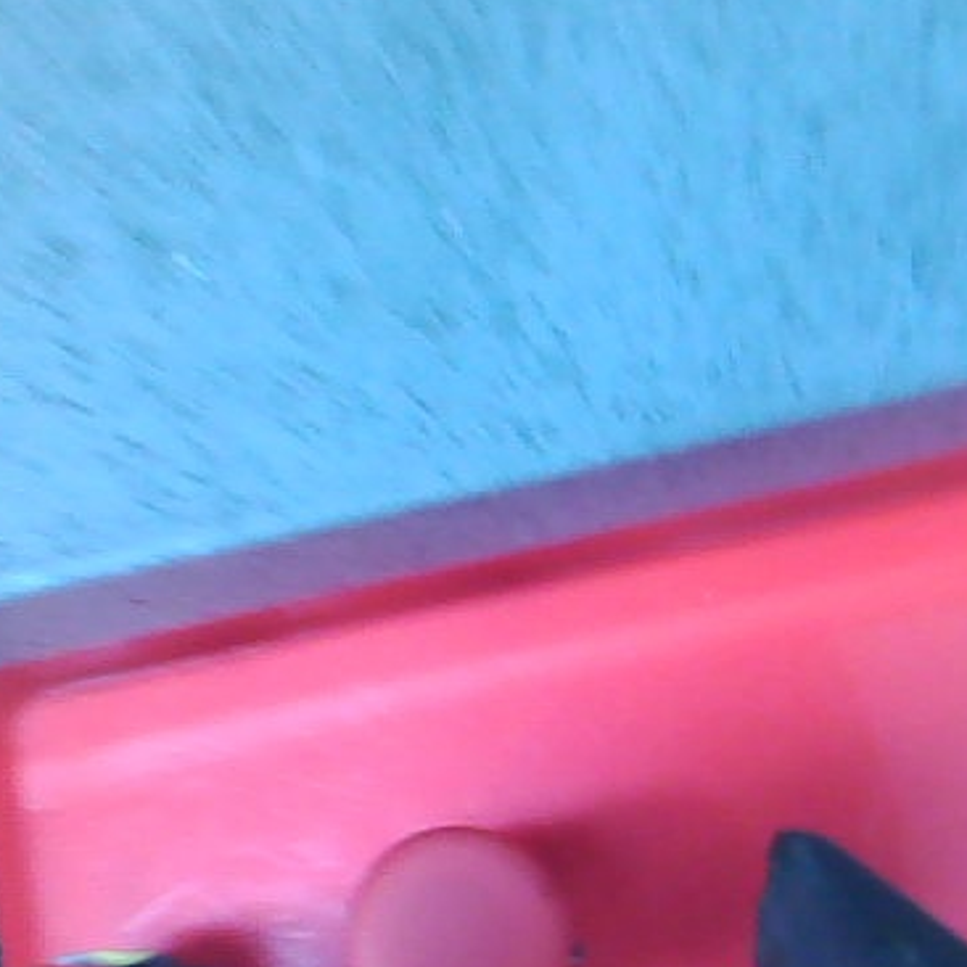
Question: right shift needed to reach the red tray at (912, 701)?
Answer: Yep

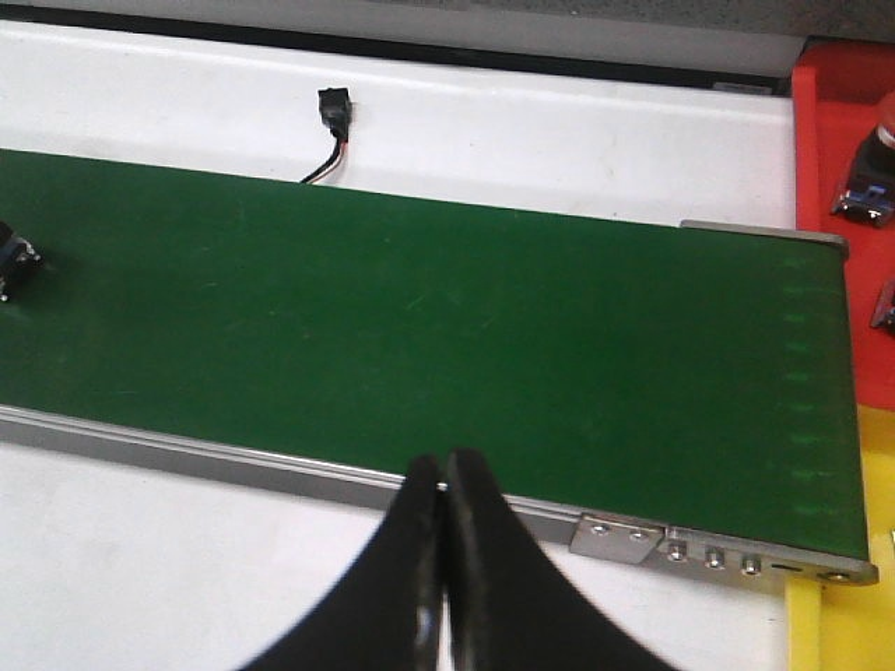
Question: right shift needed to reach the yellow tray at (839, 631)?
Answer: Yep

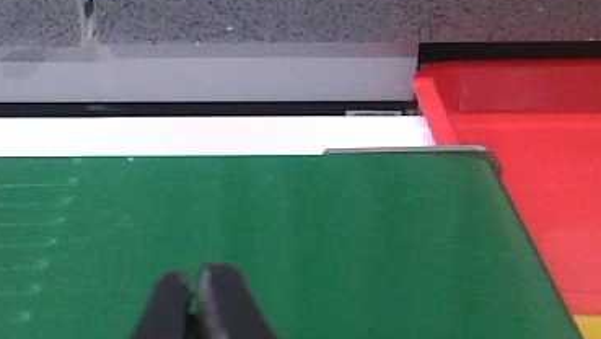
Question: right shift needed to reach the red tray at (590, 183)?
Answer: Yep

